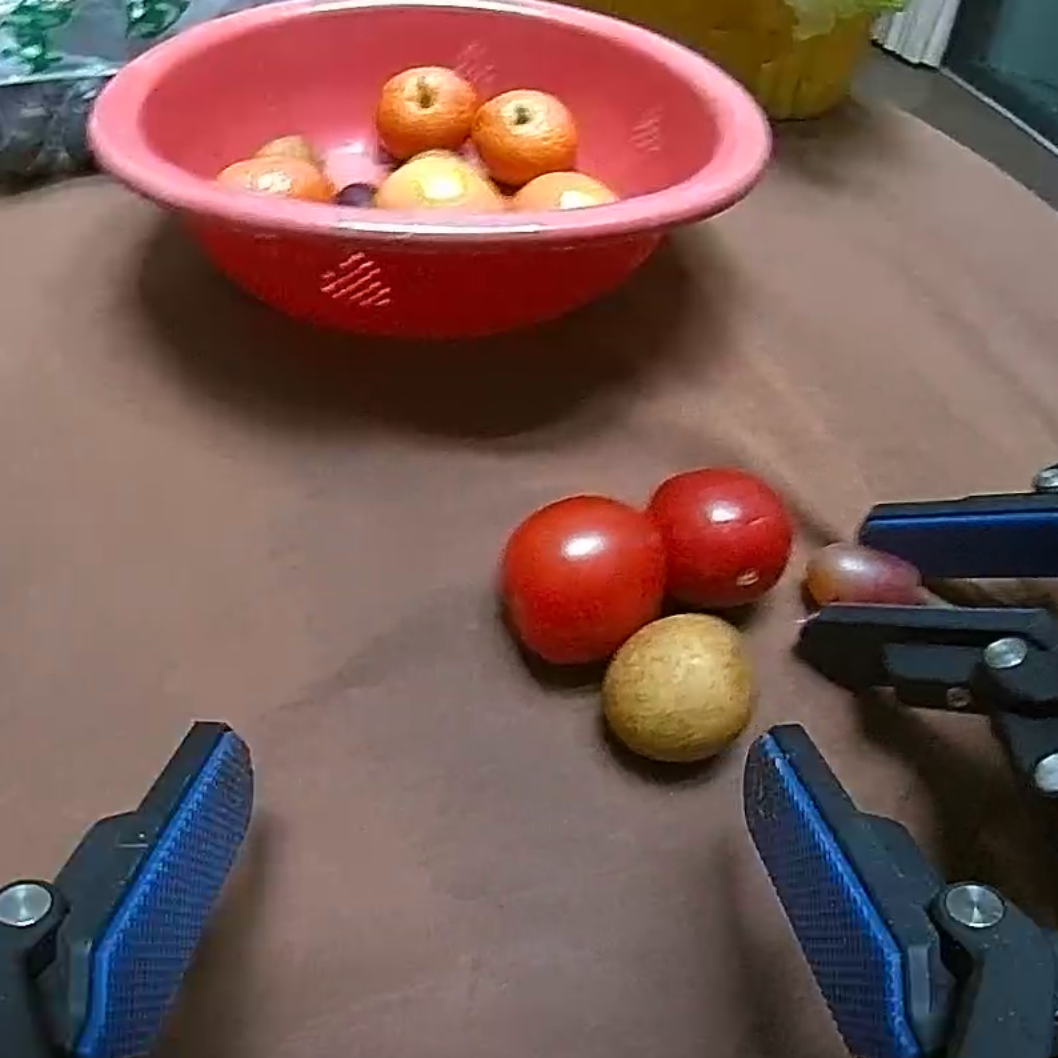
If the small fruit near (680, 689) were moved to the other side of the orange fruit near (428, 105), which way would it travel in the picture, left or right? Left.
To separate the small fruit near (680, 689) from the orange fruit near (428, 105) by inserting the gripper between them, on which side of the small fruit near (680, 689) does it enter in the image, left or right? Left.
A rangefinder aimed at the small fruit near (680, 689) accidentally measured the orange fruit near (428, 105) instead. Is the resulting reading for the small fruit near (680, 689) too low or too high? Too high.
